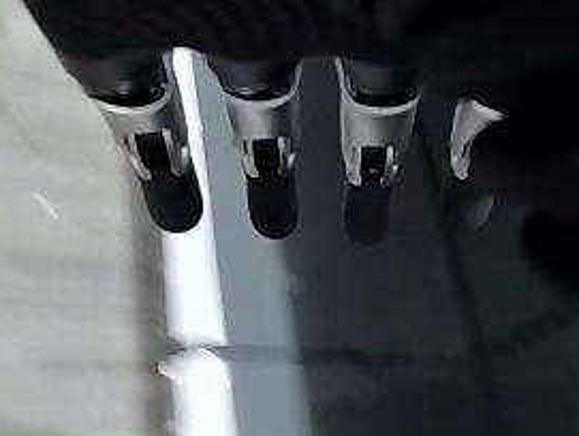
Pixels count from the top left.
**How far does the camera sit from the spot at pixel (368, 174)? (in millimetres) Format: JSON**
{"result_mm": 178}

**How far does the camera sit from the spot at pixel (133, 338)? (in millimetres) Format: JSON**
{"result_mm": 663}

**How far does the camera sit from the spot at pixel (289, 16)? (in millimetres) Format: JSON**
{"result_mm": 86}

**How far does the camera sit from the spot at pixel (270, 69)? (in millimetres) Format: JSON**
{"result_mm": 144}

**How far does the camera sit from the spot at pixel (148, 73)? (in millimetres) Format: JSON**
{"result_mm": 137}

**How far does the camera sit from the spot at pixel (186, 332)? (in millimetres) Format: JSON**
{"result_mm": 527}

